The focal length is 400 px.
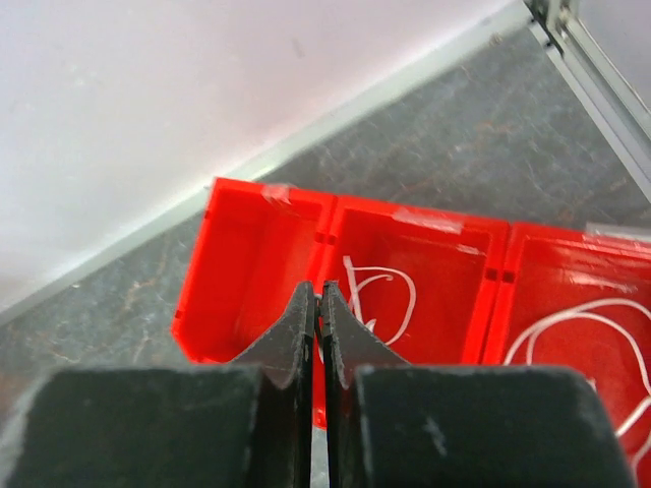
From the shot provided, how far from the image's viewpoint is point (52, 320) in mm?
523

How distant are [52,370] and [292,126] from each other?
434 mm

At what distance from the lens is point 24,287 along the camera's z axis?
1.774ft

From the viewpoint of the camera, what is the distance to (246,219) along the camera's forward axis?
0.376m

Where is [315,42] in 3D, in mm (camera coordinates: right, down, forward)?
(-7, -173, 337)

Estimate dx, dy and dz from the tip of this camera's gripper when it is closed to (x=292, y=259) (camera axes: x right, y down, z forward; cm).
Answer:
(-2.8, -0.3, 23.9)

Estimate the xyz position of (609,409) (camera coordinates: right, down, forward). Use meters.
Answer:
(0.193, 0.111, 0.265)

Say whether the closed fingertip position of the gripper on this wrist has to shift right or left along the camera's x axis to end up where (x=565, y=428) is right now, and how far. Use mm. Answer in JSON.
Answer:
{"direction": "right", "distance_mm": 21}

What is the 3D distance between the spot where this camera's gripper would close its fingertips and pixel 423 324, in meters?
0.202

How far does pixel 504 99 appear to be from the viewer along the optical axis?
0.340 metres

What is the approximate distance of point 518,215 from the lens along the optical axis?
317 millimetres

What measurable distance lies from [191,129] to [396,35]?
21.0cm

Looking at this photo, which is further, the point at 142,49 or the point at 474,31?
the point at 474,31

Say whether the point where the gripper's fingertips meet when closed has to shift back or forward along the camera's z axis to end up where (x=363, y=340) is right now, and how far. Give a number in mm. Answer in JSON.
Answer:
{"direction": "back", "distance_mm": 57}

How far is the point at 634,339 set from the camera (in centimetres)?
26.7

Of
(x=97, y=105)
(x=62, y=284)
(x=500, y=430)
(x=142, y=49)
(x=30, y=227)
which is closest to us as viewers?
(x=500, y=430)

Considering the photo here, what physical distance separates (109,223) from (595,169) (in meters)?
0.497

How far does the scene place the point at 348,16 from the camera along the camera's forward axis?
1.065ft

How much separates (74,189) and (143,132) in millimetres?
107

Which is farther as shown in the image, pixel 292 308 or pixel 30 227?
pixel 30 227

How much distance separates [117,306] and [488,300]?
425 mm

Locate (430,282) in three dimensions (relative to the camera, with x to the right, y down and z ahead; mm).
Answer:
(89, 31, 330)

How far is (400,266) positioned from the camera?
343 millimetres

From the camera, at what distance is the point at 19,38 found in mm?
258

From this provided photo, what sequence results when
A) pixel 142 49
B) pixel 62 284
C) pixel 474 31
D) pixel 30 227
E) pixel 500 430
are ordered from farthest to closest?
pixel 62 284 → pixel 30 227 → pixel 474 31 → pixel 142 49 → pixel 500 430

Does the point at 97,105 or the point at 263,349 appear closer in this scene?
the point at 263,349

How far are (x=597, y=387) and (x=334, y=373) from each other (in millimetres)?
282
